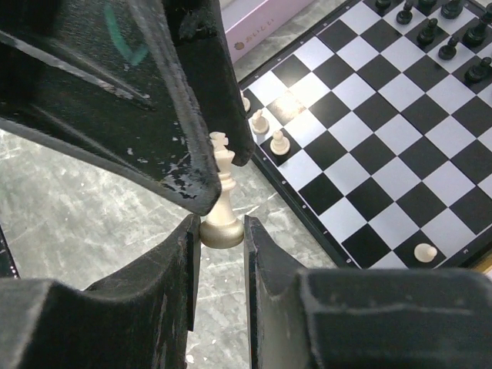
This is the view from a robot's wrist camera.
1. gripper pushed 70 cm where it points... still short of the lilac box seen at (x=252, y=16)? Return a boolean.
false
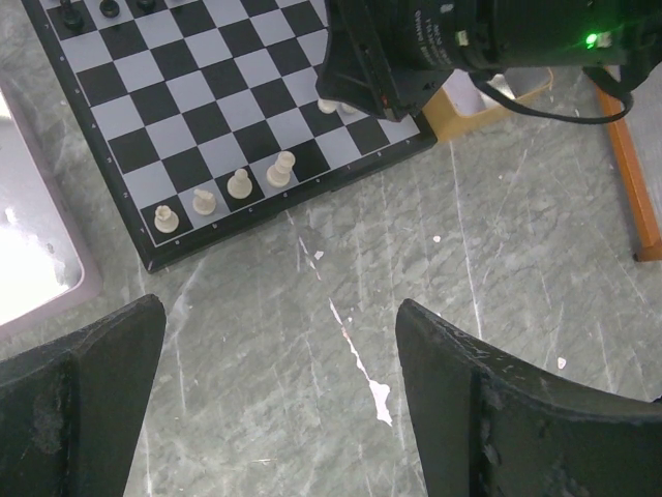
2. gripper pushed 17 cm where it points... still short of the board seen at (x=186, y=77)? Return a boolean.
true
